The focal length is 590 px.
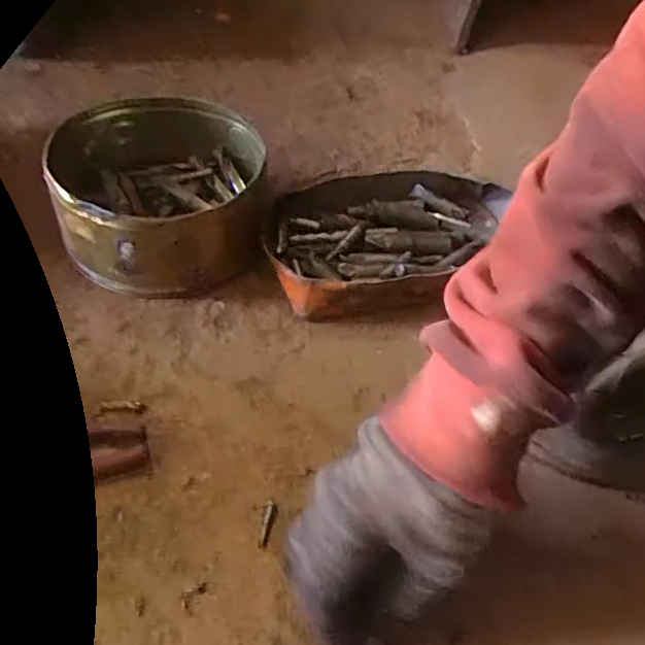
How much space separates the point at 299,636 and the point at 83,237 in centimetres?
32.7

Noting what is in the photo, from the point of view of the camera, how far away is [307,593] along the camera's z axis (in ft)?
0.96

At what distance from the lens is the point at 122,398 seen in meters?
0.42

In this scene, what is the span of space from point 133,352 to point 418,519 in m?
0.27

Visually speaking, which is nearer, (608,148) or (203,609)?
(608,148)

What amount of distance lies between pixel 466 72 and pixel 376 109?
0.19 metres

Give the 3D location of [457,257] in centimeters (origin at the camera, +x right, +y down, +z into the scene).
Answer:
(12.6, -6.1, 54.6)

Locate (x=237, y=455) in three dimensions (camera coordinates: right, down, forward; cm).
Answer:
(-6.0, 9.4, 41.3)

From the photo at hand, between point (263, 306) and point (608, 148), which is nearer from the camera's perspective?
point (608, 148)

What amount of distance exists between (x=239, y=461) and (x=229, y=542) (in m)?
0.06

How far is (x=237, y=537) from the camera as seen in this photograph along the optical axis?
0.37 m

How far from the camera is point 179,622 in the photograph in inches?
13.25

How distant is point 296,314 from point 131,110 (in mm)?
245

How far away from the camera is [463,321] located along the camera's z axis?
292 millimetres

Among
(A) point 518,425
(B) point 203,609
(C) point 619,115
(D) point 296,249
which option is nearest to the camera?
(C) point 619,115

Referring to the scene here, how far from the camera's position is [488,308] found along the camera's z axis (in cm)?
28.7

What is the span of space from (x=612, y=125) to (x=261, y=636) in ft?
1.04

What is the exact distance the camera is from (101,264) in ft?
1.56

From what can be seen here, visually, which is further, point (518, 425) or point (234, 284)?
point (234, 284)

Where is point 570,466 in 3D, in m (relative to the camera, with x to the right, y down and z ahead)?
(0.159, 0.092, 0.377)

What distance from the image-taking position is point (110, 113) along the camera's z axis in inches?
20.95

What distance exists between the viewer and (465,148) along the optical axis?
0.71 metres

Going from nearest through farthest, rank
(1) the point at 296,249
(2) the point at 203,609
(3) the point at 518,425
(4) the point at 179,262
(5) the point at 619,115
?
(5) the point at 619,115 → (3) the point at 518,425 → (2) the point at 203,609 → (4) the point at 179,262 → (1) the point at 296,249
